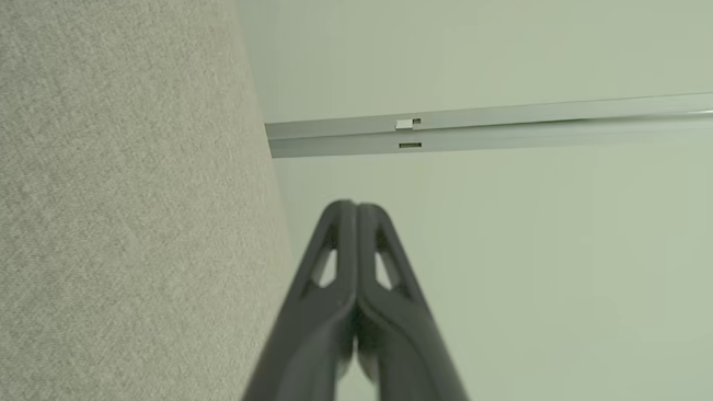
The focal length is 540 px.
What's the depth to point (601, 27)? 675 millimeters from the camera.
So how far away from us is point (483, 216) in this picture? 840 millimeters or so.
How do point (487, 176) and point (30, 348) compare, which is closer to the camera? Looks like point (30, 348).
i need the depth for point (614, 128) The depth is 750 millimeters.
Would you say point (531, 53) is behind point (32, 308), depth-wise, from the camera's view? Yes
